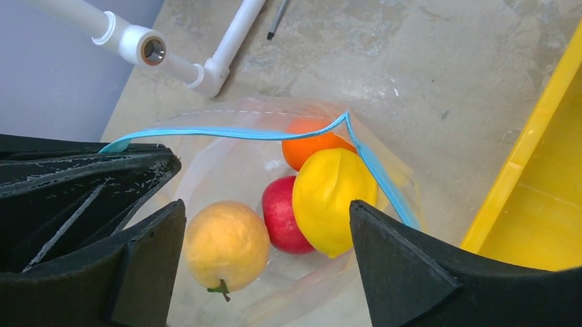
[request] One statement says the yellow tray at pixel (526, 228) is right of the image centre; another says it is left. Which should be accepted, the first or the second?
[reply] The first
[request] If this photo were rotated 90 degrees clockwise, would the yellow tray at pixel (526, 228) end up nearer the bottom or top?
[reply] Bottom
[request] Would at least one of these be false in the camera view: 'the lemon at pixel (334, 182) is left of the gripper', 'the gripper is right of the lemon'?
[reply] Yes
